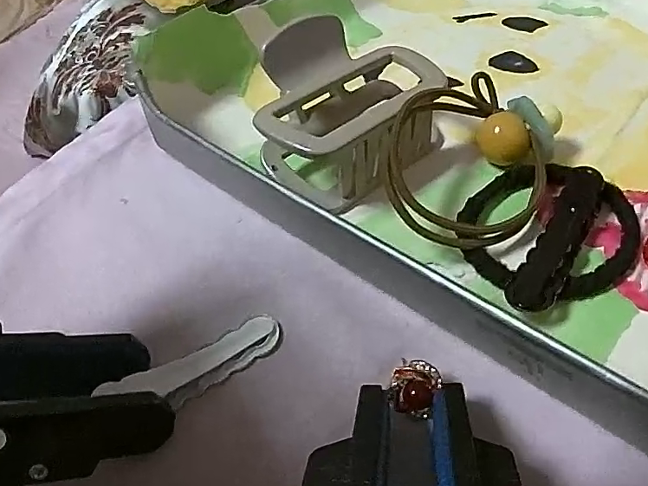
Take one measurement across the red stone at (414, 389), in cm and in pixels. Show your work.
Physical size ~ 1.3 cm
Edge pixels: (409, 414), (420, 360)
Apparent size = sqrt((420 - 409)**2 + (414 - 360)**2) = 55 px
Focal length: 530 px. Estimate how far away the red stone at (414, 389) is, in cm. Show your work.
Distance = focal length * physical size / apparent size = 530 * 1.3 / 55 = 12.5 cm
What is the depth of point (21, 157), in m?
0.883
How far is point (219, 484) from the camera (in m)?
0.118
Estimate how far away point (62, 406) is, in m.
0.101
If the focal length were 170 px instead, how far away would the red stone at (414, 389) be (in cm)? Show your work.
Distance = focal length * physical size / apparent size = 170 * 1.3 / 55 = 4.0 cm
